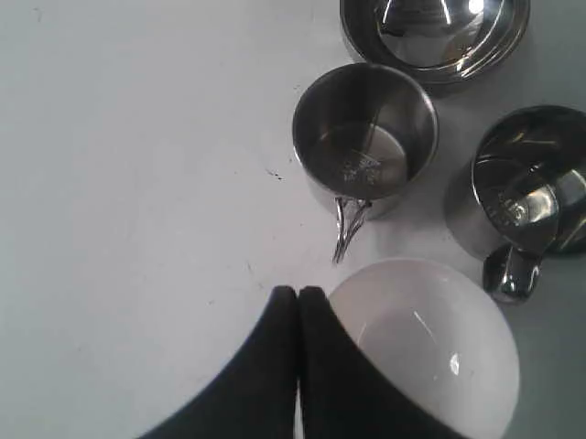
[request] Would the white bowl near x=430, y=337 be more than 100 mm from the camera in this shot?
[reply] Yes
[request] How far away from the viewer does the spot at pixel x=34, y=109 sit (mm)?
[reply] About 386 mm
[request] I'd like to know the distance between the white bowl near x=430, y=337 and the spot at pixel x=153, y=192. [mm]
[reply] About 228 mm
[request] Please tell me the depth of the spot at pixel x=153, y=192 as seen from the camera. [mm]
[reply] About 351 mm
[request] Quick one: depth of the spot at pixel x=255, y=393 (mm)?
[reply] About 70 mm
